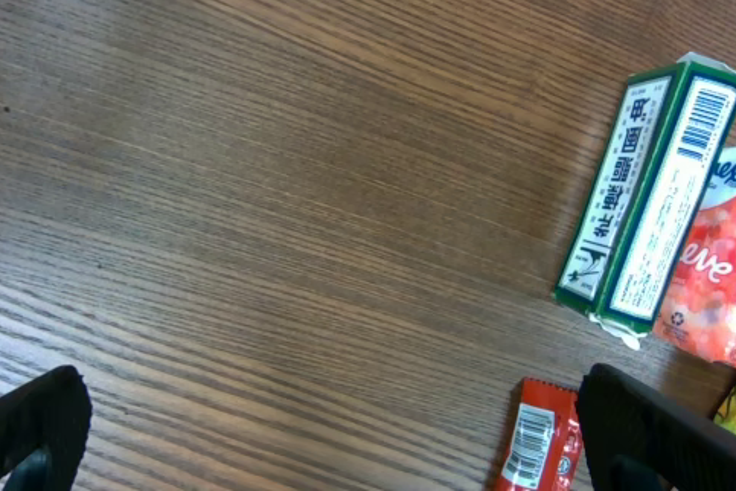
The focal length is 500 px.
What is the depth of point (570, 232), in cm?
20.3
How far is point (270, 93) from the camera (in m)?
0.186
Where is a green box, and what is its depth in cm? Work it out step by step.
Position in the image: (681, 96)
Edge pixels: (594, 319), (698, 56)
Apparent size = √((698 − 594)² + (319 − 56)²) = 283 px
True size ≈ 9.6 cm
Distance = focal length × true size ÷ apparent size = 500 × 9.6 ÷ 283 = 17.0 cm
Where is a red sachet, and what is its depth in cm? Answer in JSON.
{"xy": [546, 439], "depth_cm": 20.3}
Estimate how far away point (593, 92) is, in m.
0.198
